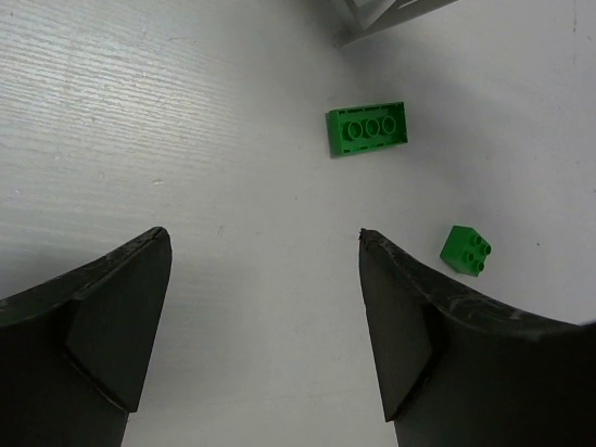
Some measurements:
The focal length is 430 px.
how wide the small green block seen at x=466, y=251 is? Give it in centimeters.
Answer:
Around 3.7 centimeters, I'd say.
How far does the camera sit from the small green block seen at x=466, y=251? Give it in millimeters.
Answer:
352 millimeters or so.
